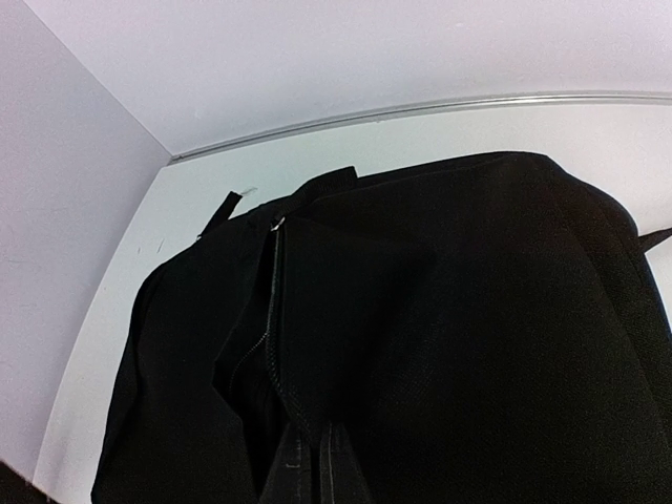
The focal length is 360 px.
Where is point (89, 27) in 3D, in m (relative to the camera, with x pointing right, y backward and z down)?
(-0.405, -0.438, -0.382)

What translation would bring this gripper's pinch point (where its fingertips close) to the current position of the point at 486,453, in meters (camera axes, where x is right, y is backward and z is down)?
(0.057, -0.019, 0.024)

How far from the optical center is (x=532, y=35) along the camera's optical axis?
1.010 feet

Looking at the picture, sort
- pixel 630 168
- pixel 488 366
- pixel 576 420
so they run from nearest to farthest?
pixel 576 420 < pixel 488 366 < pixel 630 168

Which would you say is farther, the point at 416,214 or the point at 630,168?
the point at 630,168

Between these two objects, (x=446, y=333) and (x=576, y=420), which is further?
(x=446, y=333)

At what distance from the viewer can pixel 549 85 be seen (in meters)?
0.352

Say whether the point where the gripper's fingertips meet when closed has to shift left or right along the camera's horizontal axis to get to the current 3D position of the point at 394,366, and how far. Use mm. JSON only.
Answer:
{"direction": "right", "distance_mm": 26}

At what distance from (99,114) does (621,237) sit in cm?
77.7

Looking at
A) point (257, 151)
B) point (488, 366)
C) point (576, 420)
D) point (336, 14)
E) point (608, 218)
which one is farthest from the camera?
point (257, 151)

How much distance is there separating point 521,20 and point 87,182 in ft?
2.354

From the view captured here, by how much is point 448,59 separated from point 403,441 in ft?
1.348

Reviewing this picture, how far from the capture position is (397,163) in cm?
38.6

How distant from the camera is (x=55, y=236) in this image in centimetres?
51.0

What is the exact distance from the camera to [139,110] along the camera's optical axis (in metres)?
0.609

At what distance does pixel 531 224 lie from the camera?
6.73 inches

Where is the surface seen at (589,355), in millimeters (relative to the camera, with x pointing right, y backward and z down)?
(110, -121, 43)

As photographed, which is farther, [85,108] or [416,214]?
[85,108]

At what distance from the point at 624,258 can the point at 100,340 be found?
0.624m

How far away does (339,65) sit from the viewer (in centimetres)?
43.2

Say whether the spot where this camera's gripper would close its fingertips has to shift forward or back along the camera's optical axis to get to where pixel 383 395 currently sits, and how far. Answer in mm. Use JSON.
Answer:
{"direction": "forward", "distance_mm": 47}

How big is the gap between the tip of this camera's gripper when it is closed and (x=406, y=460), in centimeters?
4.8

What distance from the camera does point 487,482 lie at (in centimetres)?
10.6

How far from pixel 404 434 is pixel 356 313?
5.8 centimetres

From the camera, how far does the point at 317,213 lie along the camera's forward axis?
0.706 feet

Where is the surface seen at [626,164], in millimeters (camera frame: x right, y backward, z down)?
(284, -257, -85)

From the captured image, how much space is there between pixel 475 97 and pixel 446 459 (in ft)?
1.385
